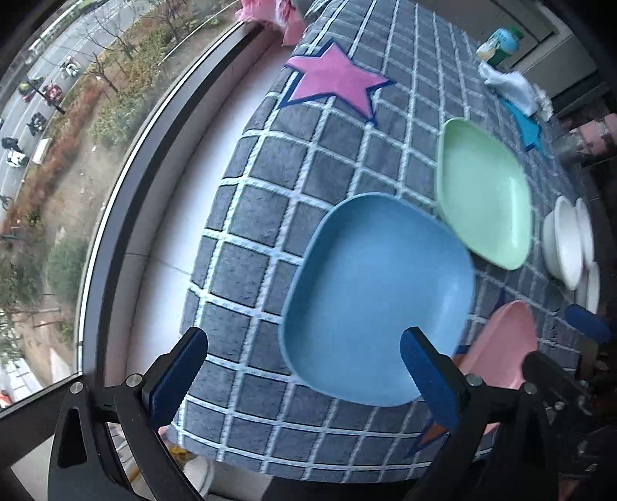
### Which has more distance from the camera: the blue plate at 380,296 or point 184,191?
Point 184,191

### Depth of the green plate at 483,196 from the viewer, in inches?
7.8 in

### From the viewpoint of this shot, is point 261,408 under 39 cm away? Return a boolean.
True

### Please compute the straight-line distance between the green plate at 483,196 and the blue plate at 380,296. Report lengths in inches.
6.7 in

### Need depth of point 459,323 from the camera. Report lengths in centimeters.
16.2 cm

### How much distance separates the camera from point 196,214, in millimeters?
681 mm

